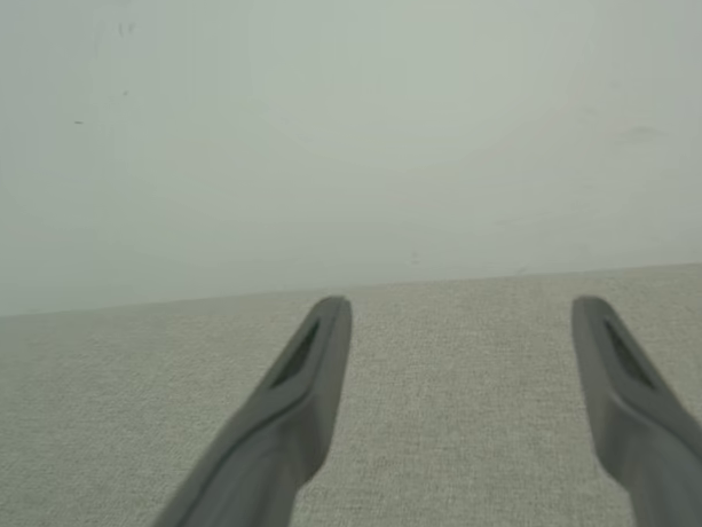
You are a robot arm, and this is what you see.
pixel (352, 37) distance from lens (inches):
23.8
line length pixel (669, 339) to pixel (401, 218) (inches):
15.5
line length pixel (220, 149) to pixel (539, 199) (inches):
14.9
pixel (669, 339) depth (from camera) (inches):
12.6
